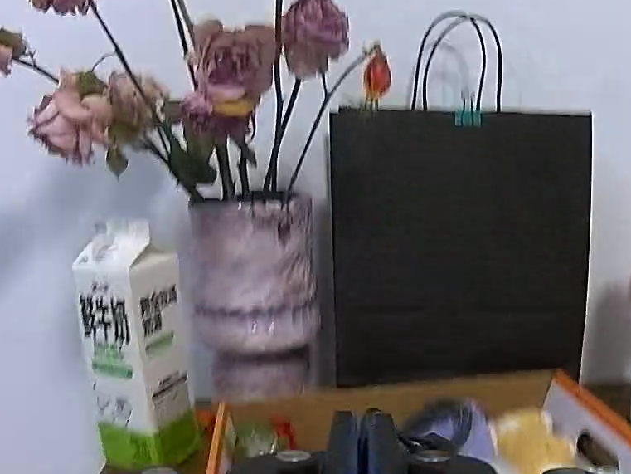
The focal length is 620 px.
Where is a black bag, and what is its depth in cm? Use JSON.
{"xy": [460, 216], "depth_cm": 58.6}
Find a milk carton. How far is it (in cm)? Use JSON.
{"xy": [128, 305], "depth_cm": 49.0}
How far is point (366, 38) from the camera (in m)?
0.638
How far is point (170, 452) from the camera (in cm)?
54.0
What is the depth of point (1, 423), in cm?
75.0
